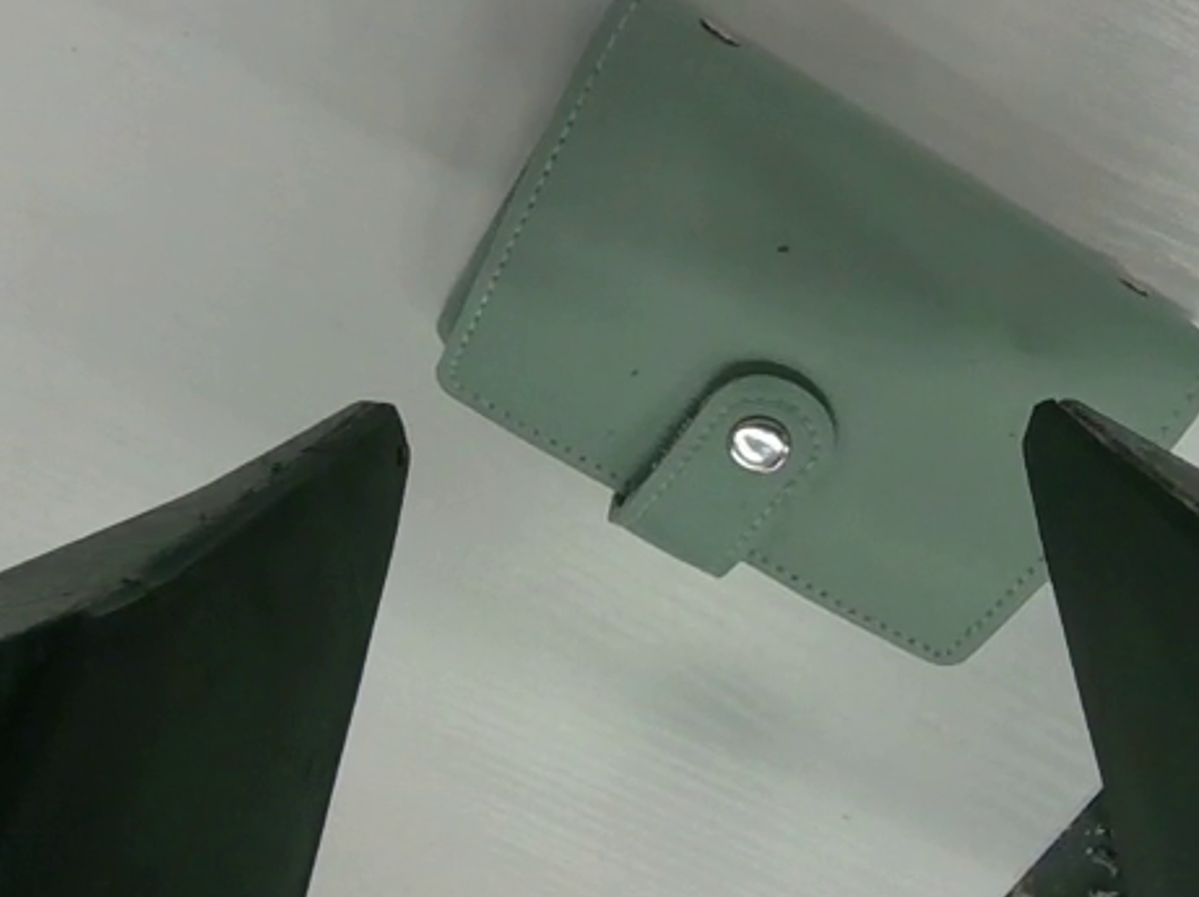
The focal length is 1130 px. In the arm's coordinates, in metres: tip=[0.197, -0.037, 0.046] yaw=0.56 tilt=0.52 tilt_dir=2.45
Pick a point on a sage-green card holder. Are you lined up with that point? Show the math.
Sage-green card holder: pixel (771, 318)
Going straight down, the gripper lands at: (751, 317)
Offset right in the image: about 0.003 m
Offset up in the image: about 0.001 m
Image right, in the arm's axes = (cos(yaw), sin(yaw)) = (cos(0.56), sin(0.56)) = (0.847, 0.531)
Image up, in the arm's axes = (-sin(yaw), cos(yaw)) = (-0.531, 0.847)
Move = offset right * image right + offset up * image up = 0.003 * (0.847, 0.531) + 0.001 * (-0.531, 0.847) = (0.002, 0.002) m
Goal = tip + move = (0.197, -0.037) + (0.002, 0.002) = (0.199, -0.035) m
Distance to move = sqrt(0.002^2 + 0.002^2) = 0.003 m
Lined up (within 0.02 m)? 0.003 < 0.02, so yes
